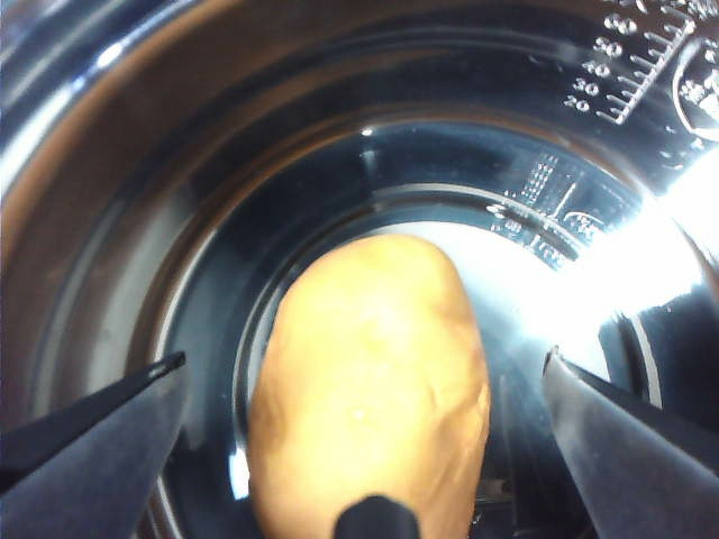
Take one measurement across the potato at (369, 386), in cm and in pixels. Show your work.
True span ~ 5.2 cm
Edges: (256, 386), (488, 386)
Apparent span = 488 - 256 = 232 px
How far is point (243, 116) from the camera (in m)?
0.147
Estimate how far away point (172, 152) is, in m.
0.142
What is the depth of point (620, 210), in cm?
15.7
